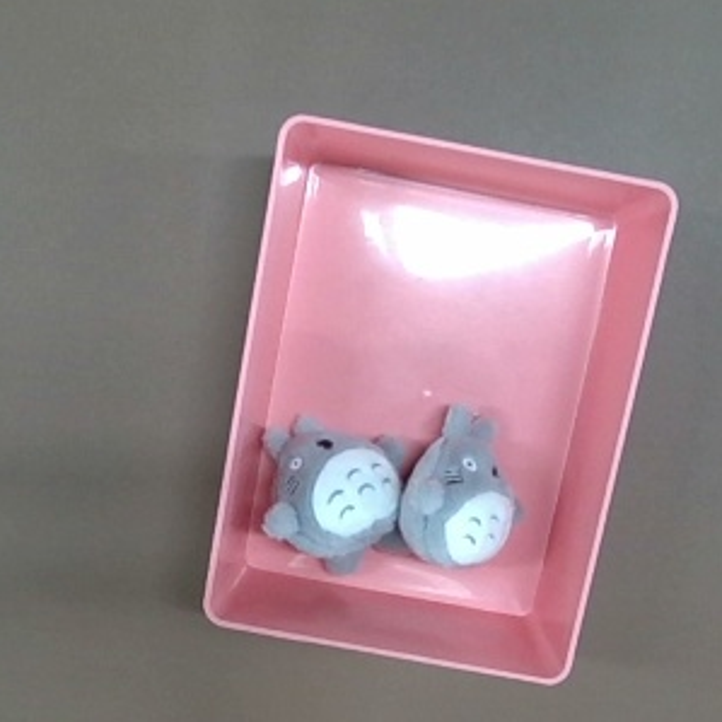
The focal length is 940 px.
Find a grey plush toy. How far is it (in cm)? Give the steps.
Location: (341, 481)
Endpoints: (311, 554), (341, 432)
Span in pixels = sqrt((341 - 311)^2 + (554 - 432)^2) = 126 px
Actual span: about 8.6 cm
Distance from the camera = focal length * actual span / span in pixels = 940 * 8.6 / 126 = 64.2 cm
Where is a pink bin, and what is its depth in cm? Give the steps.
Location: (431, 274)
Endpoints: (243, 367), (620, 438)
Span in pixels = sqrt((620 - 243)^2 + (438 - 367)^2) = 384 px
Actual span: about 24.8 cm
Distance from the camera = focal length * actual span / span in pixels = 940 * 24.8 / 384 = 60.7 cm
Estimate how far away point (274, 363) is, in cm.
66.6
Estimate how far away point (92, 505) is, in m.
0.70
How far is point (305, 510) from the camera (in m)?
0.63
